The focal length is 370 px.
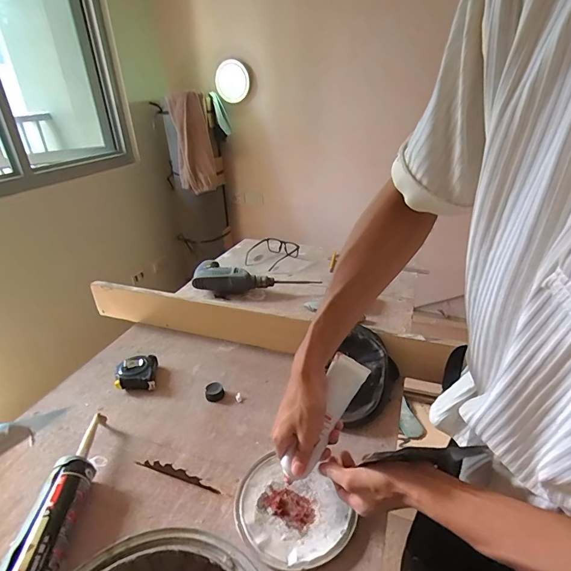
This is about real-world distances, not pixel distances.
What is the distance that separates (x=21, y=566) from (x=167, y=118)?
6.380 ft

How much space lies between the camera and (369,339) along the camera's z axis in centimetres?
65.1

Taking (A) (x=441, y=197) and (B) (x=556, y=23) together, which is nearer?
(B) (x=556, y=23)

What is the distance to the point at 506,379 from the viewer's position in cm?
29.1

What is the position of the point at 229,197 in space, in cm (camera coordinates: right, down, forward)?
(-32.4, -50.9, 216.8)

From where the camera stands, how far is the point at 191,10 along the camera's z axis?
4.945ft

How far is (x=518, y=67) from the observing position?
0.237 metres

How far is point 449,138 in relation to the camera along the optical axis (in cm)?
33.1

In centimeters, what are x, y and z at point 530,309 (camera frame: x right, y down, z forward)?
(17.2, 1.7, 26.2)

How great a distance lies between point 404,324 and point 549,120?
0.628 metres

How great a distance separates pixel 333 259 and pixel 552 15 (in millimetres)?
893

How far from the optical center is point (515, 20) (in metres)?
0.236

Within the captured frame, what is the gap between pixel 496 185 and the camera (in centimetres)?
28.3

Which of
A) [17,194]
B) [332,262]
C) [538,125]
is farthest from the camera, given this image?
[17,194]

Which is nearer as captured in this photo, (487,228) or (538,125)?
(538,125)

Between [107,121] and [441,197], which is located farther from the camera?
[107,121]

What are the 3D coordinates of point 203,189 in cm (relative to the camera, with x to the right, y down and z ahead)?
(-44.0, -51.8, 201.0)

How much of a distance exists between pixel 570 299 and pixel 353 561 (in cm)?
37.0

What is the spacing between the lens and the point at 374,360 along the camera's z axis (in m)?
0.634

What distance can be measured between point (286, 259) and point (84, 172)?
49.98 inches

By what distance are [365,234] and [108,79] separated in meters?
1.810

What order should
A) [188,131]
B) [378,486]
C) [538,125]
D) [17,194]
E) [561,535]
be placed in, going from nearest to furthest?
[538,125]
[561,535]
[378,486]
[17,194]
[188,131]

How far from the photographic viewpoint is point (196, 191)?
6.567 ft
